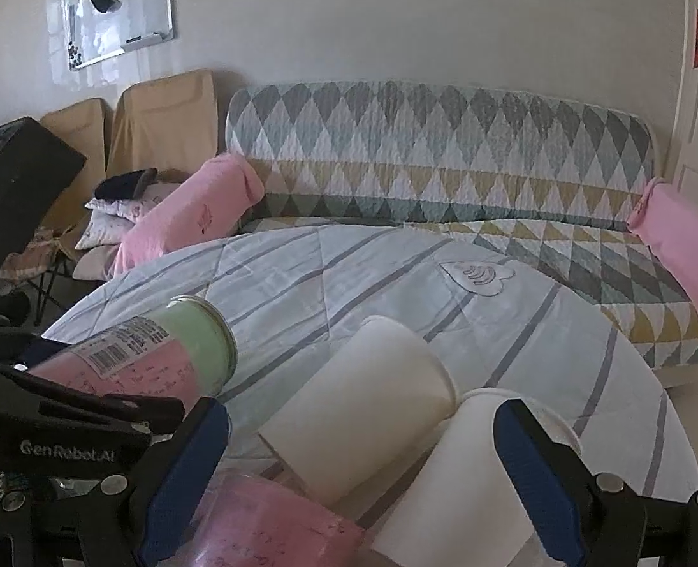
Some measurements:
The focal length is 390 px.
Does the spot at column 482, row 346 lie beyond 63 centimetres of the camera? no
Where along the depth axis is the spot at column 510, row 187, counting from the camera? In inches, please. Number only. 47.3
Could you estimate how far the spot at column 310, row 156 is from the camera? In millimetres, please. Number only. 1228
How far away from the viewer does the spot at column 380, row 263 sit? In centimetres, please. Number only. 37.1
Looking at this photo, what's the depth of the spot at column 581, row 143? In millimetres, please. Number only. 1123
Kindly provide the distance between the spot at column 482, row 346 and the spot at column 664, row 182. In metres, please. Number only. 1.384
